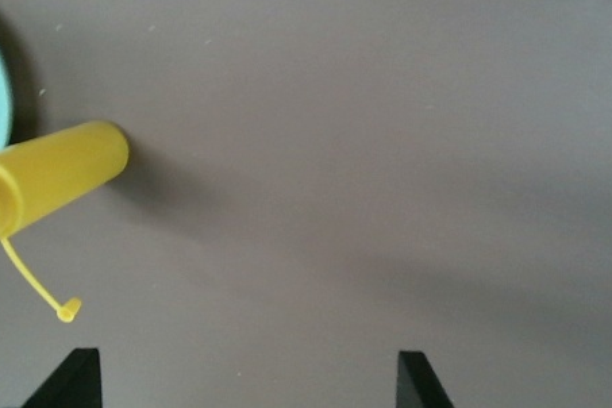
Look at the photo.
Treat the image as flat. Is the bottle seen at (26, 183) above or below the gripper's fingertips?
above
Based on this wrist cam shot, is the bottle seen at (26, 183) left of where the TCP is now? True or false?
true
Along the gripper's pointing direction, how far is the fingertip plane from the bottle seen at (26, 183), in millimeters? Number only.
133
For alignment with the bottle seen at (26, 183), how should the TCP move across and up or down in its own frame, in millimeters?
left by 134; up by 40
